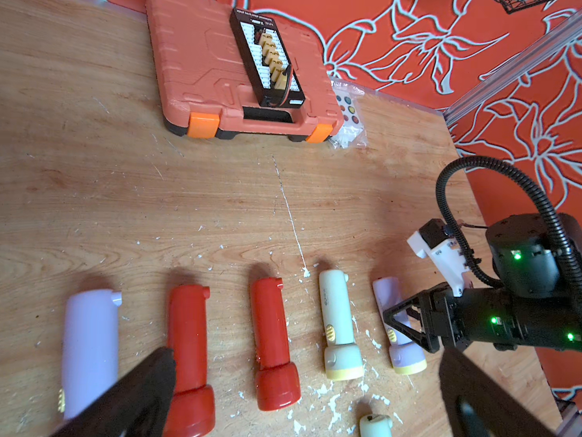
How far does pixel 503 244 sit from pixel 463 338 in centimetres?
12.5

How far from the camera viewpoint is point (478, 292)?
0.295 meters

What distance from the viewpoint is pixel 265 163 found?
40.2cm

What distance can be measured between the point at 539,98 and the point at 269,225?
0.741m

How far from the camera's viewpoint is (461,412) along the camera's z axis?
81 millimetres

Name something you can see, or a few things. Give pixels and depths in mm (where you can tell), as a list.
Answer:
- small white bracket (440, 253): 322 mm
- ribbed black hose (495, 164)

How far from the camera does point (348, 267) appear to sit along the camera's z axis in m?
0.410

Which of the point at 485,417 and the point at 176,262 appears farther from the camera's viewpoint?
the point at 176,262

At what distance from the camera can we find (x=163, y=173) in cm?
33.0

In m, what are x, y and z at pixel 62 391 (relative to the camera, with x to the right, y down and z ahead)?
(-0.178, 0.126, 0.222)

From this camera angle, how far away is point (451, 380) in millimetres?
85

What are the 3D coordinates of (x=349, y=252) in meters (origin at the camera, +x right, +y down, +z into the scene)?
(0.094, 0.049, 0.421)

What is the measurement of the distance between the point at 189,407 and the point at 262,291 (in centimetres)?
11.6

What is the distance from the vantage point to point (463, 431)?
0.081 m

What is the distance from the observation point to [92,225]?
282 mm

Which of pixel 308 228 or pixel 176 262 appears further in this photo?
pixel 308 228

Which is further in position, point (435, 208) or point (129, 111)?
point (435, 208)

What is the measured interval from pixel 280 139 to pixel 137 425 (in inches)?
15.38
